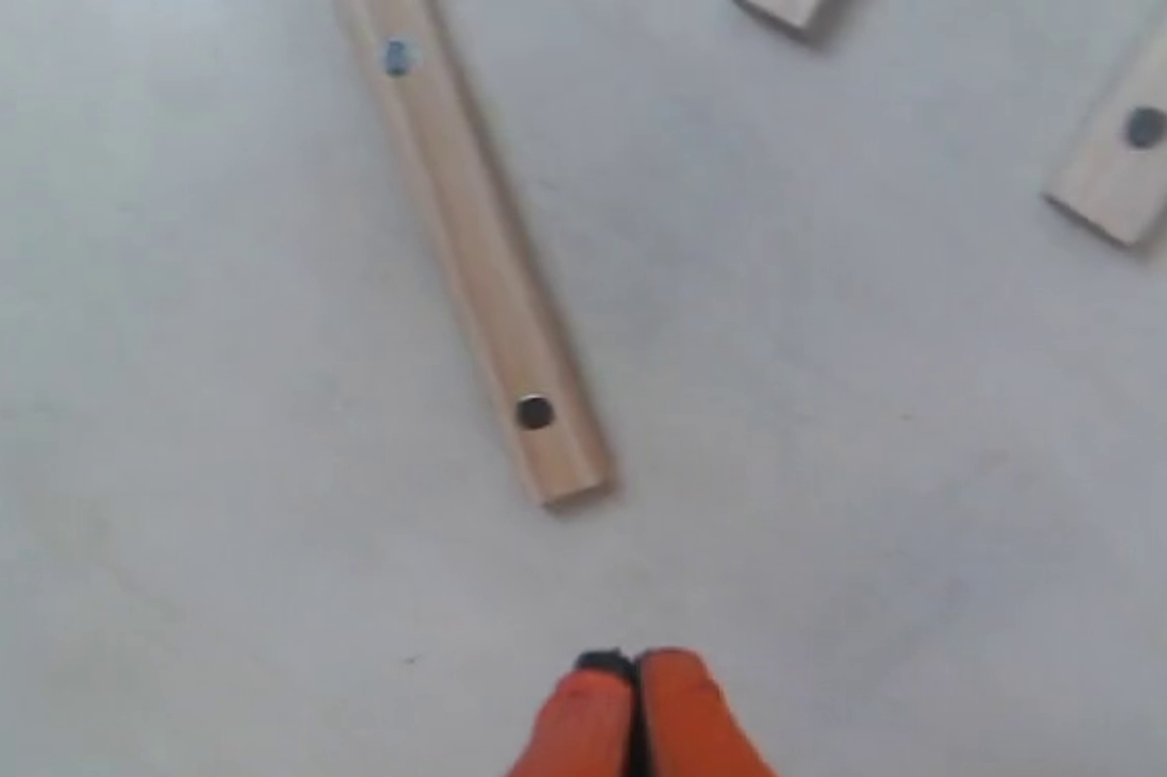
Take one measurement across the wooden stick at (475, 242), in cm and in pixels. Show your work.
Real span ≈ 1.8 cm
Edges: (440, 256), (519, 225)
Span in the image = sqrt((519 - 440)^2 + (256 - 225)^2) = 85 px
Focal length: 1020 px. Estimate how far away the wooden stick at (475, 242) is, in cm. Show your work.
Depth = focal length * real span / span in the image = 1020 * 1.8 / 85 = 21.6 cm
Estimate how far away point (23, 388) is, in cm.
23.7
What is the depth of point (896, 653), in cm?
20.8
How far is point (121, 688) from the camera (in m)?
0.239
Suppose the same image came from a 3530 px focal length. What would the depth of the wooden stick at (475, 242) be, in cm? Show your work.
Depth = focal length * real span / span in the image = 3530 * 1.8 / 85 = 74.8 cm
